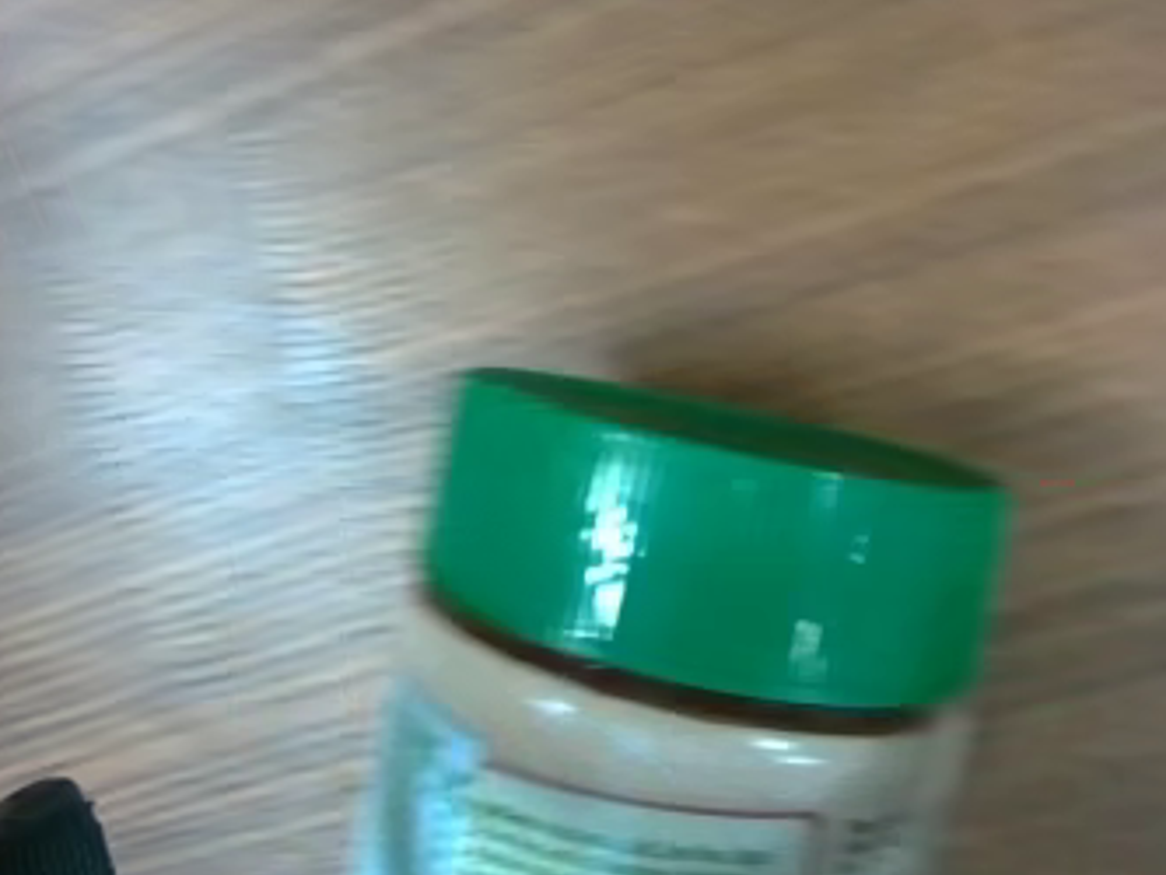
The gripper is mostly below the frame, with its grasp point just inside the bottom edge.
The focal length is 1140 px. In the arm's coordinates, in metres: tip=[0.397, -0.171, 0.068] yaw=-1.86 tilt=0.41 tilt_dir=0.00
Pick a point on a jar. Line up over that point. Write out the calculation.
Jar: pixel (688, 652)
Spot straight below the gripper: (692, 763)
Offset right in the picture ≈ -0.001 m
Offset up in the picture ≈ 0.011 m
Picture right, in the arm's axes = (cos(yaw), sin(yaw)) = (cos(-1.86), sin(-1.86)) = (-0.285, -0.958)
Picture up, in the arm's axes = (-sin(yaw), cos(yaw)) = (0.958, -0.285)
Move = offset right · picture right + offset up · picture up = -0.001 · (-0.285, -0.958) + 0.011 · (0.958, -0.285) = (0.011, -0.002) m
Target = tip + move = (0.397, -0.171) + (0.011, -0.002) = (0.408, -0.173) m
Length of the move = √(0.011² + (-0.002)²) = 0.011 m
Lined up to begin with (within 0.02 m)? 0.011 < 0.02, so yes
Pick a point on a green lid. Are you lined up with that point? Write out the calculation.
Green lid: pixel (740, 554)
Spot straight below the gripper: (692, 763)
Offset right in the picture ≈ 0.004 m
Offset up in the picture ≈ 0.021 m
Picture right, in the arm's axes = (cos(yaw), sin(yaw)) = (cos(-1.86), sin(-1.86)) = (-0.285, -0.958)
Picture up, in the arm's axes = (-sin(yaw), cos(yaw)) = (0.958, -0.285)
Move = offset right · picture right + offset up · picture up = 0.004 · (-0.285, -0.958) + 0.021 · (0.958, -0.285) = (0.019, -0.010) m
Target = tip + move = (0.397, -0.171) + (0.019, -0.010) = (0.416, -0.181) m
Length of the move = √(0.019² + (-0.010)²) = 0.021 m
Lined up (within 0.02 m)? 0.021 ≥ 0.02, so no
